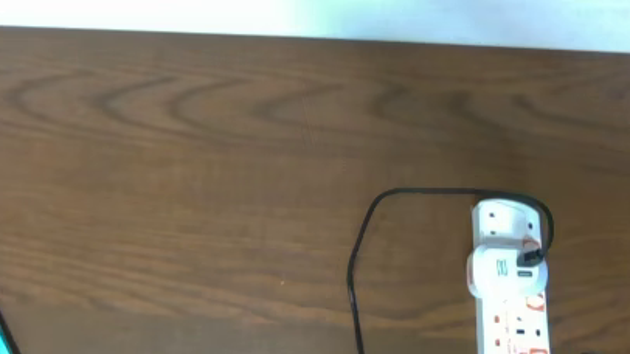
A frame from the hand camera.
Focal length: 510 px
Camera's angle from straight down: 23°
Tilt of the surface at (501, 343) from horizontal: 7°
